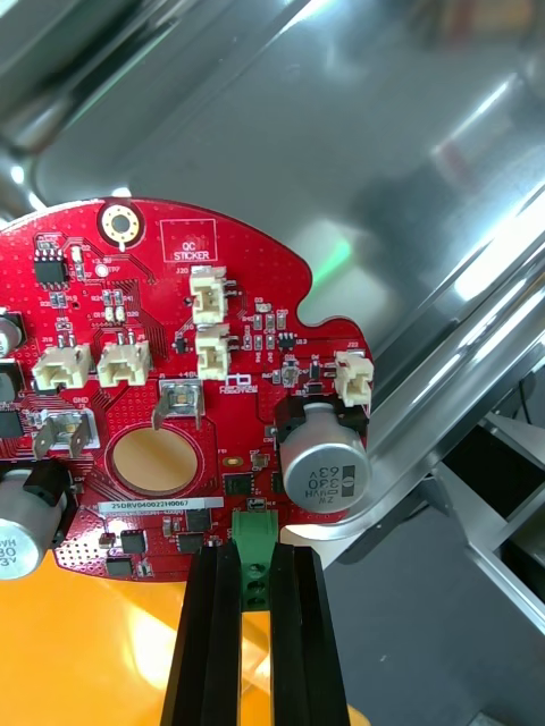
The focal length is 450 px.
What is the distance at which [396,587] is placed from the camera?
46.49 inches

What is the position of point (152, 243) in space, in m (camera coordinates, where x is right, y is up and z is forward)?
(-0.021, 0.021, 0.085)

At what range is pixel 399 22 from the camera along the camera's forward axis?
206 mm

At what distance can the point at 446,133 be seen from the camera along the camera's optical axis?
0.223 metres

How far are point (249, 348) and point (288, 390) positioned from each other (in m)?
0.013

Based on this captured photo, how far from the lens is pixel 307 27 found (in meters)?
0.197

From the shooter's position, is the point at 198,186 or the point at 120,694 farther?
the point at 120,694

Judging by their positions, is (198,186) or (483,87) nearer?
(198,186)

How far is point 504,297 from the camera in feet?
0.809

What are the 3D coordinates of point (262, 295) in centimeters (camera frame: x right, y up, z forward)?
(0.0, 1.2, 9.1)

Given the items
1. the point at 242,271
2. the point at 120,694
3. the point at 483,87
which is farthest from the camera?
the point at 120,694

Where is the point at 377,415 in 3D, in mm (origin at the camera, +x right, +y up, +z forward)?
(63, -35, 243)

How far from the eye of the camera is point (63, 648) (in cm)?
23.2

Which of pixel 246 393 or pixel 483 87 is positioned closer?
pixel 246 393

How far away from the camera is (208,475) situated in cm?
10.7

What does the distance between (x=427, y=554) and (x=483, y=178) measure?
1178 mm

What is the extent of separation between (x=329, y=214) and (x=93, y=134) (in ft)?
0.366

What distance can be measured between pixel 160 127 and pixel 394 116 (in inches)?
4.42

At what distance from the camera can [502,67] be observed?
0.732ft

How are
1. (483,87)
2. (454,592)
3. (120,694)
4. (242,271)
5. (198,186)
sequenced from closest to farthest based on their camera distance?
(242,271) < (198,186) < (483,87) < (120,694) < (454,592)

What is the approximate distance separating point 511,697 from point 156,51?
193.2 centimetres

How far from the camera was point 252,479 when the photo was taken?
0.108m

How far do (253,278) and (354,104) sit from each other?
164 millimetres
